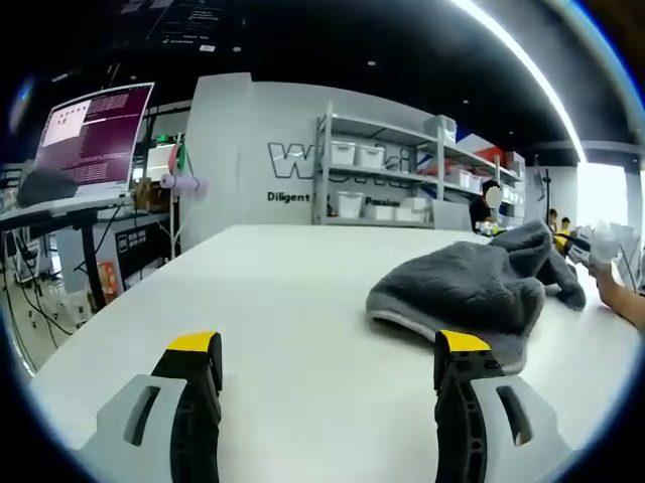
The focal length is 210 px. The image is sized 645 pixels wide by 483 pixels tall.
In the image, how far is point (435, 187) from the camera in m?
2.888

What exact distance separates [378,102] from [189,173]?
2.724 metres

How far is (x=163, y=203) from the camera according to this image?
6.529 ft

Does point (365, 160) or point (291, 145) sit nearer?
point (365, 160)

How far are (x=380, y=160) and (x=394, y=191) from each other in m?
0.885

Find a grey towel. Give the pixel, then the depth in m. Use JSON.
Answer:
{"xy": [474, 287], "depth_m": 0.175}

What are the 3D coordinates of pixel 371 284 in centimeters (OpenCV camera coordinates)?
(6.4, 6.2, 29.6)

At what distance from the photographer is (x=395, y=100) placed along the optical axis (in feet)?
8.684

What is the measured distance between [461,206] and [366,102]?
2045 millimetres

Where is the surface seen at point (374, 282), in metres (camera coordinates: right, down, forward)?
(0.070, 0.061, 0.303)

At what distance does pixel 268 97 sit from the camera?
7.448 feet

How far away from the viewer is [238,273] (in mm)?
307

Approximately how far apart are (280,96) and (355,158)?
4.520 ft

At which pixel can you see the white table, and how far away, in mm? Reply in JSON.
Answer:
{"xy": [263, 292], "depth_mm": 250}

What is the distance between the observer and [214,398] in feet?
0.212

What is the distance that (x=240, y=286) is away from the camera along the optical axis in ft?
0.859

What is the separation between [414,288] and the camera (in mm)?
202

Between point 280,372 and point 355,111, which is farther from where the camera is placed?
point 355,111

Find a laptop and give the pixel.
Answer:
(90, 130)

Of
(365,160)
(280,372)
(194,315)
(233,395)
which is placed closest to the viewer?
(233,395)
